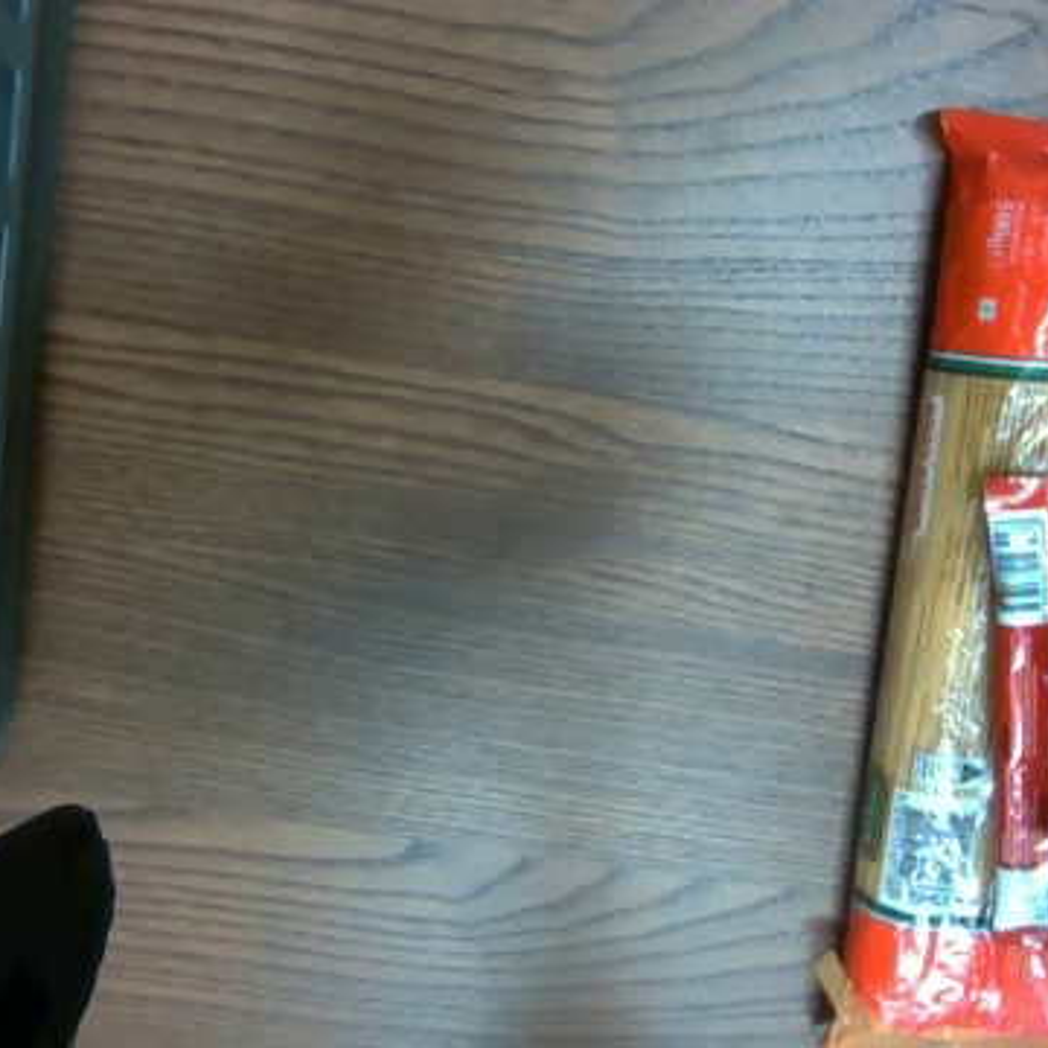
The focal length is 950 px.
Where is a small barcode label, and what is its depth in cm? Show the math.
Pixel: (1020, 525)
Edge pixels: (1019, 510), (1026, 623)
Span in pixels = √((1026 − 1019)² + (623 − 510)²) = 113 px
Actual span ≈ 3.3 cm
Depth = focal length × actual span / span in pixels = 950 × 3.3 / 113 = 27.7 cm
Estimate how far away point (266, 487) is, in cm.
29.4
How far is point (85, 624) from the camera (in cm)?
30.5
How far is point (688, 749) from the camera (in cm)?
31.9
